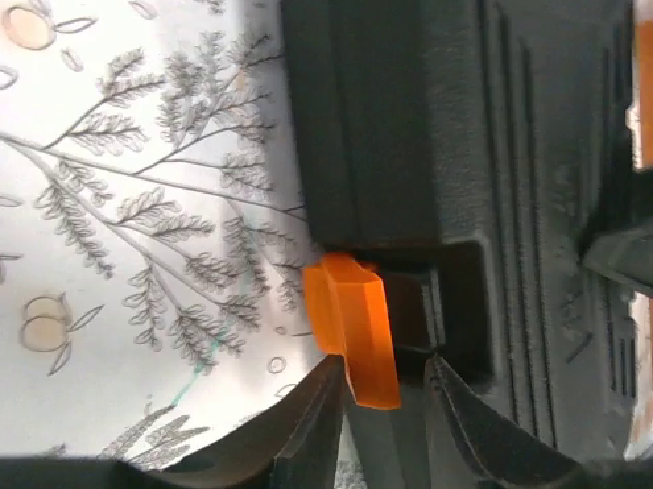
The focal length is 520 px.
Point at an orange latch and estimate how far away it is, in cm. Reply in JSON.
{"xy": [346, 294], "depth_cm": 14.2}
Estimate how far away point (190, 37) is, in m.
0.14
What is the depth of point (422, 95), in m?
0.12
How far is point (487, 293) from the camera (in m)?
0.14
